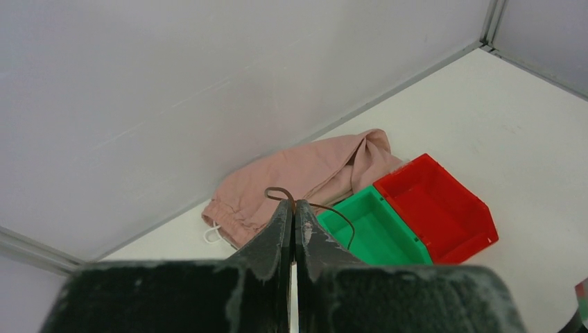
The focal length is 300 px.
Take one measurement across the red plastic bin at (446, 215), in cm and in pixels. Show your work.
Actual span ≈ 18.2 cm
Edge pixels: (405, 164), (475, 253)
Apparent span = √((475 − 405)² + (253 − 164)²) = 113 px
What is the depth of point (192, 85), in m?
0.533
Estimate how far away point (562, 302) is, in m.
0.440
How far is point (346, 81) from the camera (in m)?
0.701
